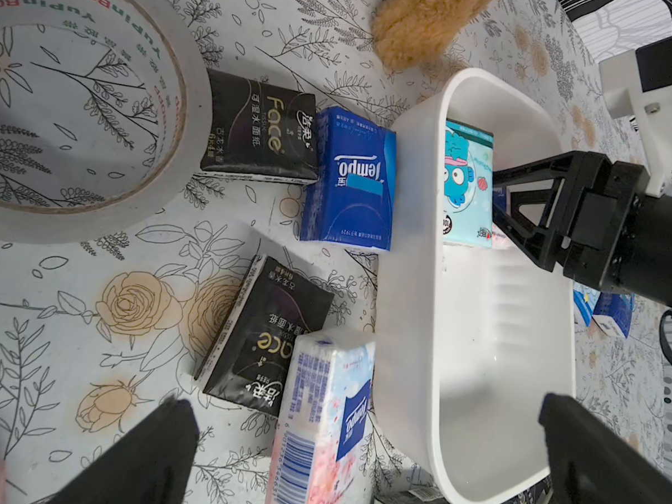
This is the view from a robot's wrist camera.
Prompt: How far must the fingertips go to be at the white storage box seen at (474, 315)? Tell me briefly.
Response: I'd put it at 0.246 m.

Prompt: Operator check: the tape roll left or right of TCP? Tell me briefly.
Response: Left, no doubt.

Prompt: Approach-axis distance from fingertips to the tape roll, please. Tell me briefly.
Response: Around 0.091 m to go.

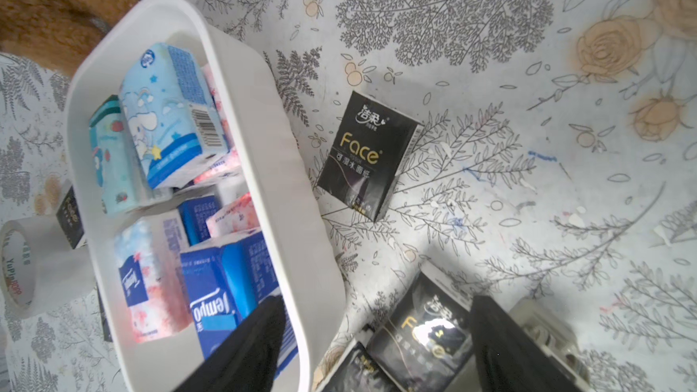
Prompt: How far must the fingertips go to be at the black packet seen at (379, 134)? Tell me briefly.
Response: I'd put it at 0.087 m.

